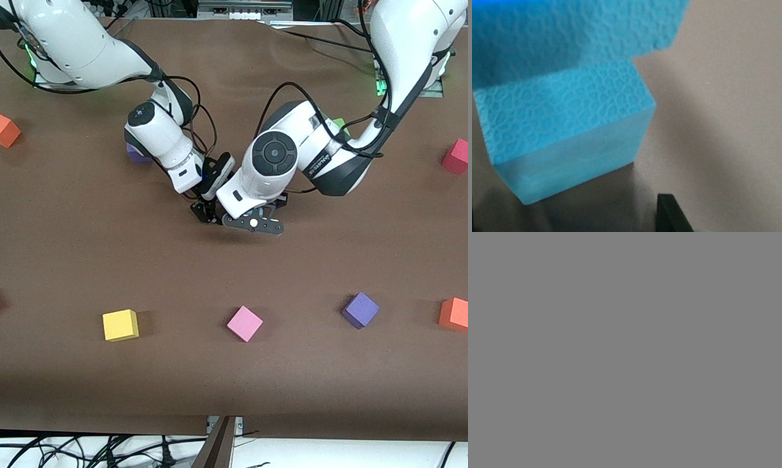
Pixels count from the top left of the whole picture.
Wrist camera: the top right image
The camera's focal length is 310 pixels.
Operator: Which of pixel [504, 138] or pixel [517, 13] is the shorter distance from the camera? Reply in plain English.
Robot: Closer: pixel [517, 13]
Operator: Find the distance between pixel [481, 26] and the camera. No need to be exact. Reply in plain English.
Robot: That's 66 mm.
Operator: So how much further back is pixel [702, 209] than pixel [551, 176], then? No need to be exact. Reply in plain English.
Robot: 32 mm.
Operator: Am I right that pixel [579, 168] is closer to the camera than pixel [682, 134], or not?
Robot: yes
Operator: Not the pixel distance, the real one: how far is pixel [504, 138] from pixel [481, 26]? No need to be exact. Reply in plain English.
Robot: About 45 mm apart.
